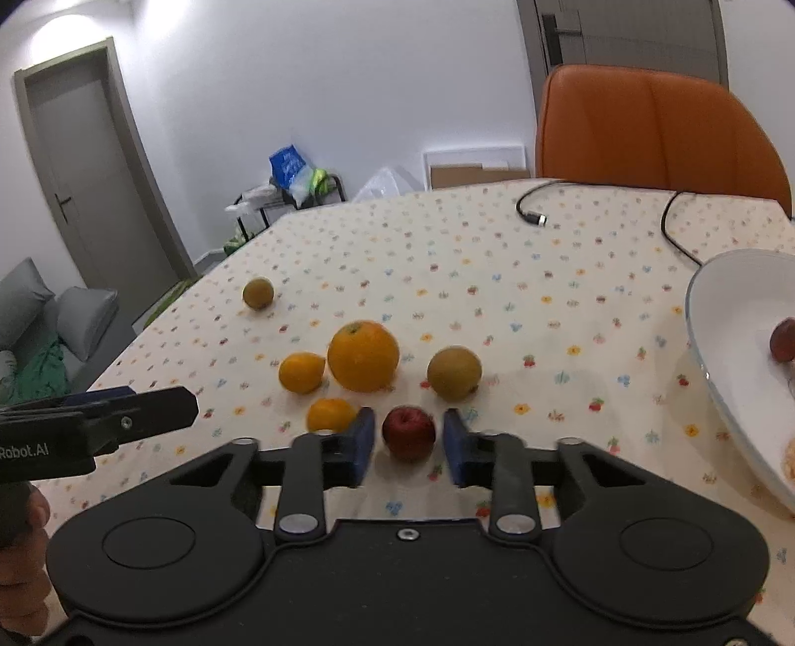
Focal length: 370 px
Q: How far from the camera would you say the dark reddish-brown fruit at column 407, row 431 is?
A) 0.089 meters
B) 0.052 meters
C) 0.153 meters
D) 0.264 meters
A: C)
Q: Please work out how wide the small orange fruit at column 362, row 355 is.
A) 0.137 meters
B) 0.038 meters
C) 0.072 meters
A: B)
Q: how far is it the dark reddish-brown fruit at column 407, row 431 to the small orange fruit at column 362, row 355
A) 0.050 meters
B) 0.010 meters
C) 0.023 meters
D) 0.005 meters
A: A)
